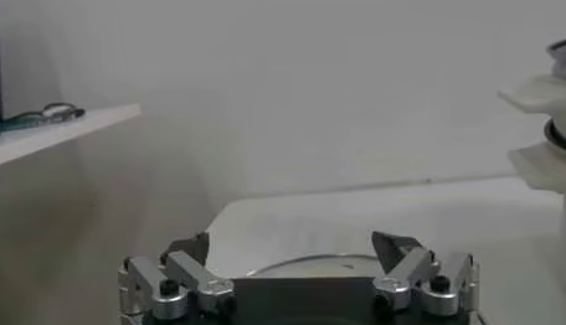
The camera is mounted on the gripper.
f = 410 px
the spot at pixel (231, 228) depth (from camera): 0.636 meters
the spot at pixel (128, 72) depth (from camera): 0.739 meters
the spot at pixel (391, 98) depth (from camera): 0.666 meters
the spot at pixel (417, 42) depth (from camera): 0.634 meters
